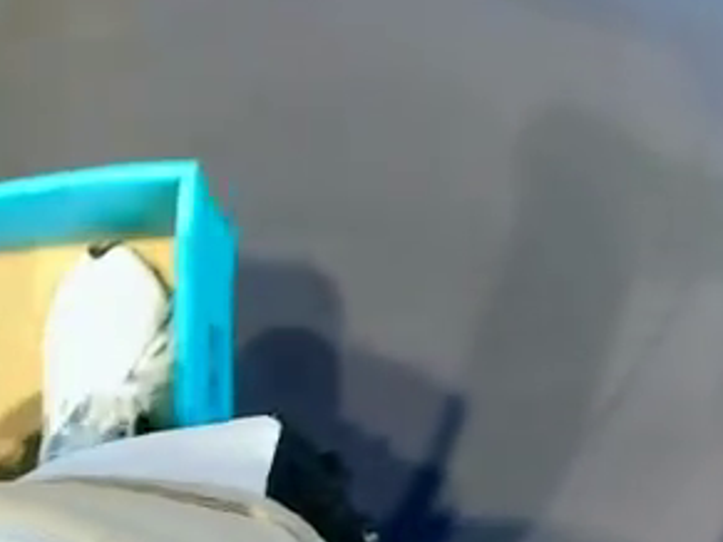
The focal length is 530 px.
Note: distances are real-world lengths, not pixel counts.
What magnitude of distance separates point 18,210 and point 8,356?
15.3 centimetres

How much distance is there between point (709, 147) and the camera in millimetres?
466

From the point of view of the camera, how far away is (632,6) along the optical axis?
485mm

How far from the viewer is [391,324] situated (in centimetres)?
39.5

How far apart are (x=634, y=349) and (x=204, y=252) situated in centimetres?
36.0

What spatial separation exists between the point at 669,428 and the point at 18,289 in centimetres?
57.9

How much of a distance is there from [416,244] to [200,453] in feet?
1.031

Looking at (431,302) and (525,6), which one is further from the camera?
(525,6)

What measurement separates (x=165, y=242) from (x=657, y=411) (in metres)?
0.438

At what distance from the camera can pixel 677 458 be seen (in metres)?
0.408

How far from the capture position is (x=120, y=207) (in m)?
0.295

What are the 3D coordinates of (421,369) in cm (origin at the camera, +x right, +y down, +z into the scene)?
(4.5, 7.4, 39.2)

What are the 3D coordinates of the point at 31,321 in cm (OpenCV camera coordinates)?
(-26.1, 2.4, 35.9)

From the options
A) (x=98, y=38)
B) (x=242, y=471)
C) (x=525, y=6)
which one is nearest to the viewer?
(x=242, y=471)

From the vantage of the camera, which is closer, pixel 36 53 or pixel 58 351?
pixel 58 351

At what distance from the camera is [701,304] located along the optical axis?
1.427 feet

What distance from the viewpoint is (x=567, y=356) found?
0.409 metres

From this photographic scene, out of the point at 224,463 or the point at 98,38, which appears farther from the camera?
the point at 98,38

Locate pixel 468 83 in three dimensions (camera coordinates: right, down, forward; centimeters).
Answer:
(8.9, -16.9, 43.7)

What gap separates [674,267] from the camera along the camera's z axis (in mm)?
436

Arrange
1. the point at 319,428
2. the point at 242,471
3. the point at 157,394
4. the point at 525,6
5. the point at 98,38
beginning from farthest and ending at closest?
the point at 525,6
the point at 98,38
the point at 319,428
the point at 157,394
the point at 242,471

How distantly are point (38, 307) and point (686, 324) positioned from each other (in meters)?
0.565

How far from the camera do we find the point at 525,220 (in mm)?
422
